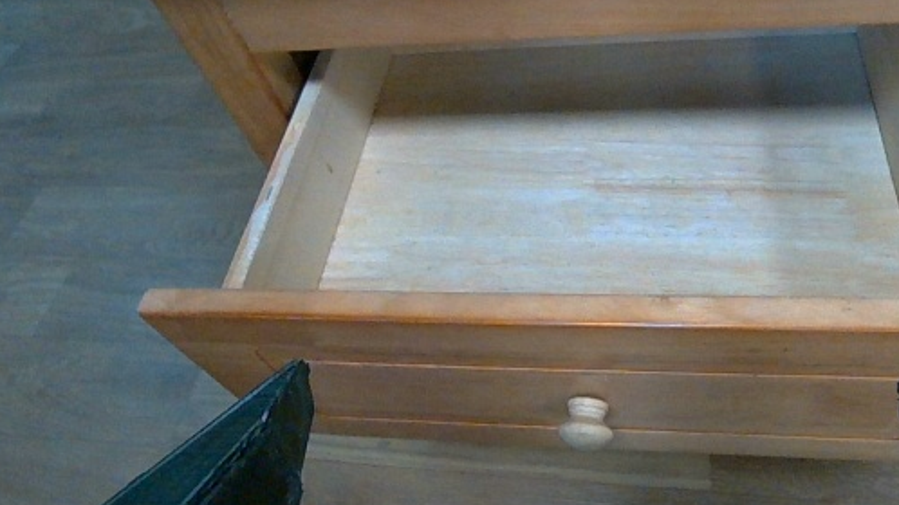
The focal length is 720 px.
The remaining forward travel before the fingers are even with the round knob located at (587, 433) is 14.7 centimeters.
